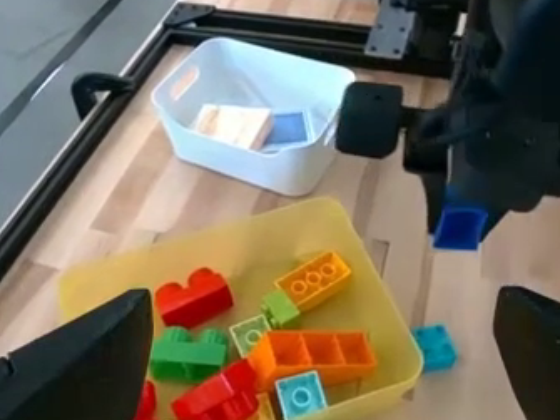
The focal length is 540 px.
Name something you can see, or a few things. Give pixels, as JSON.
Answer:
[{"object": "teal block", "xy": [433, 347]}]

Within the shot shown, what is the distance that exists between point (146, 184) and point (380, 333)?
31.5 centimetres

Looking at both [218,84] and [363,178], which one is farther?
[218,84]

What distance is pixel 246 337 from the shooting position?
0.45 metres

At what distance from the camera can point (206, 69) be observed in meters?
0.65

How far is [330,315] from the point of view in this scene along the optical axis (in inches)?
19.23

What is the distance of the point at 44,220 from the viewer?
1.915ft

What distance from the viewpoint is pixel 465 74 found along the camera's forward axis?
292 millimetres

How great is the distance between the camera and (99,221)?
0.58 m

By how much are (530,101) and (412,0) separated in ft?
1.50

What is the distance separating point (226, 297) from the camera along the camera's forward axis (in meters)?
0.48

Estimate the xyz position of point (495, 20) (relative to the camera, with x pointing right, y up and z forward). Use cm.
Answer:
(9.6, 8.4, 24.1)

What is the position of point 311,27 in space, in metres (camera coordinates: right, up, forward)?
(0.046, 0.263, 0.782)

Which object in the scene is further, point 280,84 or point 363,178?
point 280,84

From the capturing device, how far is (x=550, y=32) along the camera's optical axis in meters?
0.21

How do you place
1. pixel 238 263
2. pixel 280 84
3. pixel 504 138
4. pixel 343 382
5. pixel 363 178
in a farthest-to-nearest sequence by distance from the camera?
pixel 280 84
pixel 363 178
pixel 238 263
pixel 343 382
pixel 504 138

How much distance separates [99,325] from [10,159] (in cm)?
213.9

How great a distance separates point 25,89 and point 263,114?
2.00 meters
